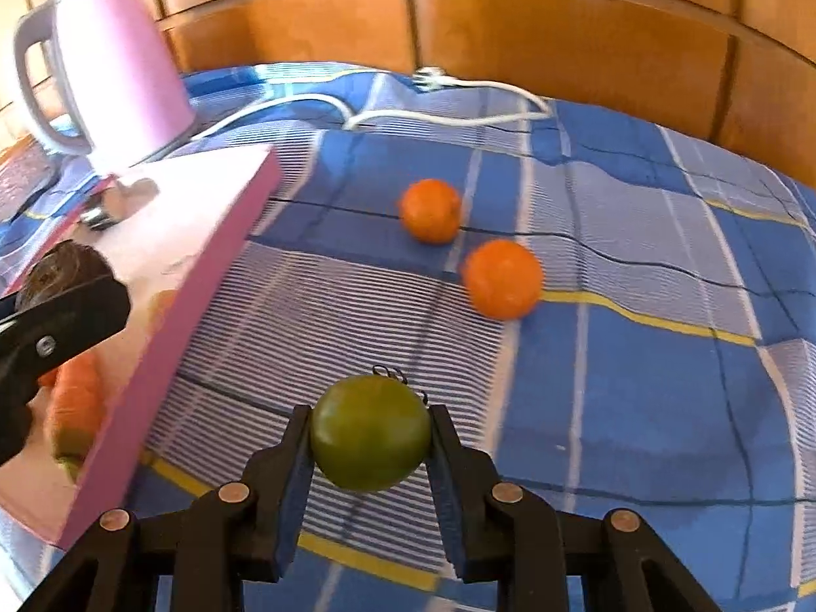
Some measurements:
which way does the green tomato at column 371, row 431 need to move to get to the carrot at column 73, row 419? left or right?
(a) left
(b) right
a
Is a gripper opening of 1 cm too small to fit around the green tomato at column 371, row 431?
(a) No
(b) Yes
b
